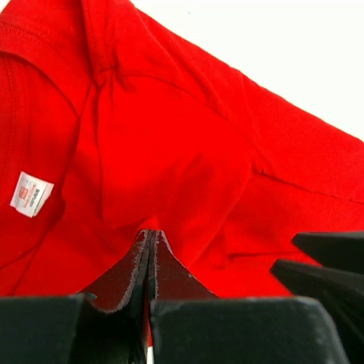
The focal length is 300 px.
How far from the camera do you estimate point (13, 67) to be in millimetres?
188

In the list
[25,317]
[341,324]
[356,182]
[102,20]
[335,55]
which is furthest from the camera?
[356,182]

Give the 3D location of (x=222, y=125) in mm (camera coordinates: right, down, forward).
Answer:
(39, -54, 286)

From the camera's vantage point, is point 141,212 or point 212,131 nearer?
point 141,212

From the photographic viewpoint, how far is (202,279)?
1.004 feet

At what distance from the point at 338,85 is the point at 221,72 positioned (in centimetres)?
20.0

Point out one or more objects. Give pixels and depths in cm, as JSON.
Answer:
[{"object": "red t-shirt", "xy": [172, 174], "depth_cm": 26.4}, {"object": "small white tag", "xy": [32, 194], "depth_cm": 20.0}]

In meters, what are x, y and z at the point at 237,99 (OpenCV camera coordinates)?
(0.054, -0.080, 0.292)

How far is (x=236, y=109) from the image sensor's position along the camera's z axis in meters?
0.29

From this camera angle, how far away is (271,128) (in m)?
0.33

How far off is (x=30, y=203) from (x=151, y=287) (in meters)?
0.15

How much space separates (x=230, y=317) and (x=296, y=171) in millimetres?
356

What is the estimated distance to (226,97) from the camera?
0.28m

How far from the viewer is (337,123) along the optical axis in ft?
1.31

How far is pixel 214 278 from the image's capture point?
1.035 feet

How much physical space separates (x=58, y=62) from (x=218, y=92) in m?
0.14

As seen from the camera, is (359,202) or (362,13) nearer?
(362,13)

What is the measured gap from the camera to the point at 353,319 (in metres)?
0.17
